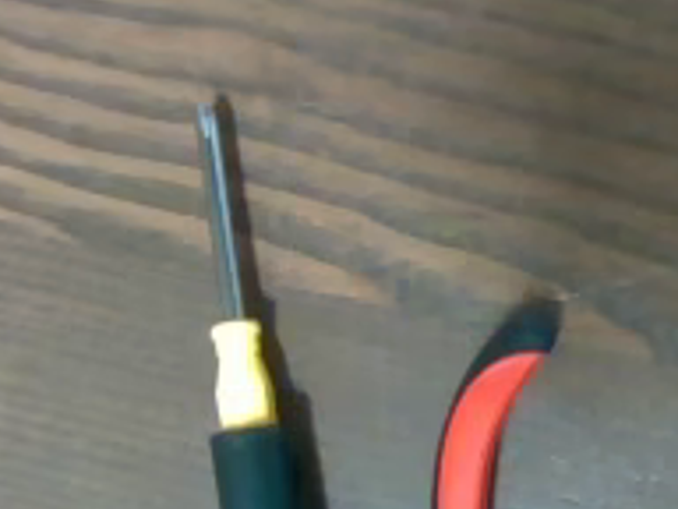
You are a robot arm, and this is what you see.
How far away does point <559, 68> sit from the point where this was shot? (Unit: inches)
10.4 inches

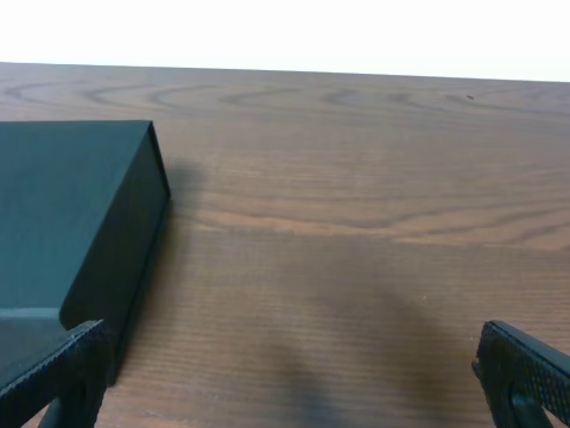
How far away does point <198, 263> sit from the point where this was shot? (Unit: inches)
12.1 inches

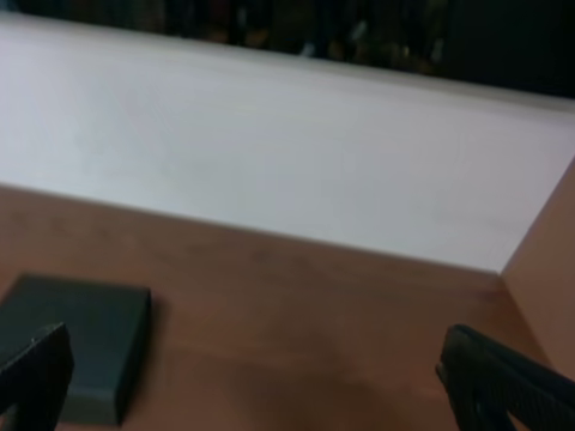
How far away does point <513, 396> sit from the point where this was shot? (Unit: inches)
2.9 inches

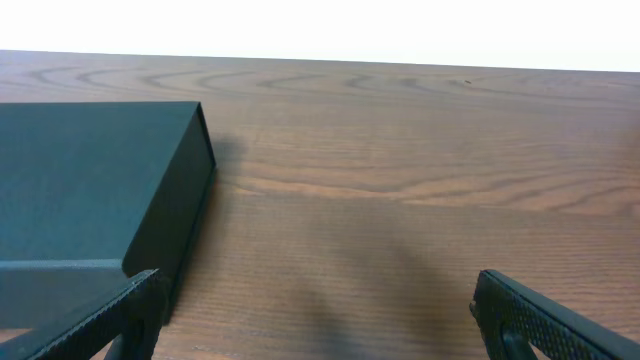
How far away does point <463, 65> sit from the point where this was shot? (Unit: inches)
22.5 inches

